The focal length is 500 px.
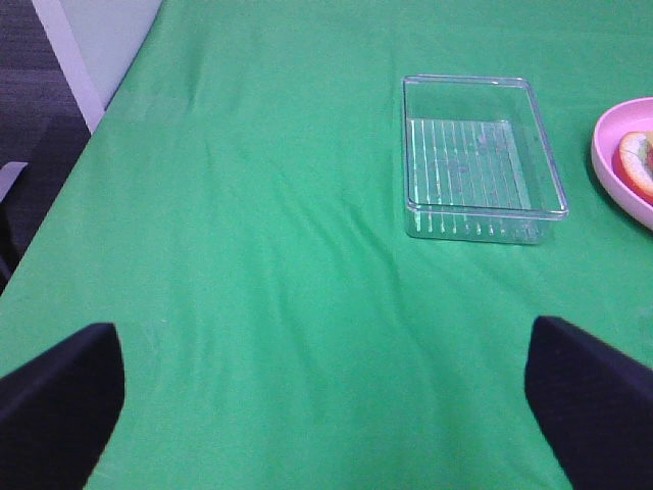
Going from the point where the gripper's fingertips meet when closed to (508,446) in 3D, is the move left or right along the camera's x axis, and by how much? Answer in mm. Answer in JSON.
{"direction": "right", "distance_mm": 125}

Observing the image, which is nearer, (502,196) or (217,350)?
(217,350)

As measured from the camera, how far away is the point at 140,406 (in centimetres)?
36.0

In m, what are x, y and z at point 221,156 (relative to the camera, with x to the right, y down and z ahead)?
(-0.107, -0.069, 0.526)

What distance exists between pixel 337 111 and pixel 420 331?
11.21 inches

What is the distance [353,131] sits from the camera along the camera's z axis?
55.6 centimetres

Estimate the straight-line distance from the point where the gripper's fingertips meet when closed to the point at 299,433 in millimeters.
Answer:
255

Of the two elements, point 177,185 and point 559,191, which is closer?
point 559,191

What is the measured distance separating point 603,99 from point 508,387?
395mm

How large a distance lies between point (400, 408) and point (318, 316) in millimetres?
93

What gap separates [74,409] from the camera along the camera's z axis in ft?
0.32

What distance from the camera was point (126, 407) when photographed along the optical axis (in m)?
0.36

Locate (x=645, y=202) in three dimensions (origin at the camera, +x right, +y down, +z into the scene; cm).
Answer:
(28.1, -1.8, 44.5)

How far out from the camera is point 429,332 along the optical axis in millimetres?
397

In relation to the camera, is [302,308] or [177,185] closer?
[302,308]

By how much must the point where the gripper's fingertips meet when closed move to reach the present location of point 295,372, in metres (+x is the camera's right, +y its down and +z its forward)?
(-0.022, 0.079, 0.255)

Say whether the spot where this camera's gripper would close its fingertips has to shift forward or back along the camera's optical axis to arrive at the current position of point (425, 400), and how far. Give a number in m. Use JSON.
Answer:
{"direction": "forward", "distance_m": 0.243}

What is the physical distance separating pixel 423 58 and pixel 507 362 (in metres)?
0.41

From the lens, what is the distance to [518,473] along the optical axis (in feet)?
1.10

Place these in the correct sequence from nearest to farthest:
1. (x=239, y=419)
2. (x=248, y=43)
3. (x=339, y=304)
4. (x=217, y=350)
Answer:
(x=239, y=419)
(x=217, y=350)
(x=339, y=304)
(x=248, y=43)

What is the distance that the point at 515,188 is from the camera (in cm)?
50.0

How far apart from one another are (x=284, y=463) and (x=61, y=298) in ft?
0.74

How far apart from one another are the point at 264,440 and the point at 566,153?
41.5 cm

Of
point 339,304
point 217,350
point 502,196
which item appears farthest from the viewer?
point 502,196

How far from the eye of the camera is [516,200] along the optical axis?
1.608 feet

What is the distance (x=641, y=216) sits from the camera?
453mm

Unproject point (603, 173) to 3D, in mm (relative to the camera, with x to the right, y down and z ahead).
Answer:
(265, -47, 482)
